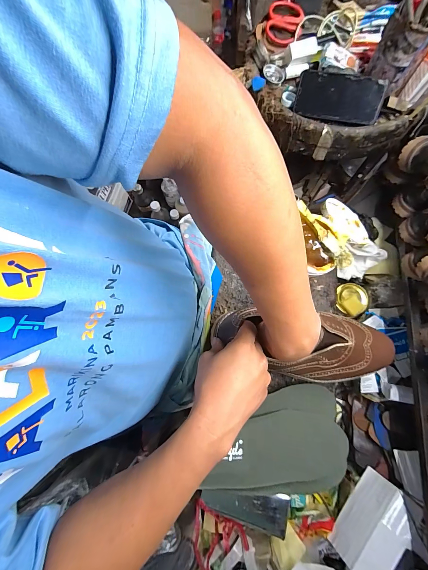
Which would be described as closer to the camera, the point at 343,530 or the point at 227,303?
the point at 227,303

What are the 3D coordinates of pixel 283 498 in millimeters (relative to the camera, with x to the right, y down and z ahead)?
(182, 556, 657)

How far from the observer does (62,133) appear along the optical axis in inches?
4.83

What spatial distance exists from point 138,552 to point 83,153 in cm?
33.0

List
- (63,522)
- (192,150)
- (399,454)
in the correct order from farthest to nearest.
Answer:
(399,454) → (63,522) → (192,150)

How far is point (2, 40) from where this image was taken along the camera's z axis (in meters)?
0.095

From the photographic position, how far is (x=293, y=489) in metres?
0.361

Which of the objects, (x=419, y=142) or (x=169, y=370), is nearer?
(x=169, y=370)

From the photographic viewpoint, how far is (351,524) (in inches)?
25.29

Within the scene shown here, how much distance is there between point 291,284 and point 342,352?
201 mm

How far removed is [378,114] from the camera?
48.3 centimetres

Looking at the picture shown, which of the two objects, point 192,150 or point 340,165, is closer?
point 192,150

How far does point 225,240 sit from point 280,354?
0.171m

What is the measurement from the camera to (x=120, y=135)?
5.14 inches

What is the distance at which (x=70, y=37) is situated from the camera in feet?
0.349

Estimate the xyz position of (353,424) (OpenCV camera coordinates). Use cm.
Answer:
(42.3, 42.3, 76.4)

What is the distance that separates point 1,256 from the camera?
0.129 m

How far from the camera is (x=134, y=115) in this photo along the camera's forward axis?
0.129 m

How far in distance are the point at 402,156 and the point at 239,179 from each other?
726 mm

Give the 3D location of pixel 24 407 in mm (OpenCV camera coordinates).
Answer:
(-133, 86, 177)

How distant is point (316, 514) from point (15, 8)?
1007 millimetres

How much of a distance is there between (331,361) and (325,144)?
0.422 meters

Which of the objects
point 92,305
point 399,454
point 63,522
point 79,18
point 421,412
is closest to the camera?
point 79,18
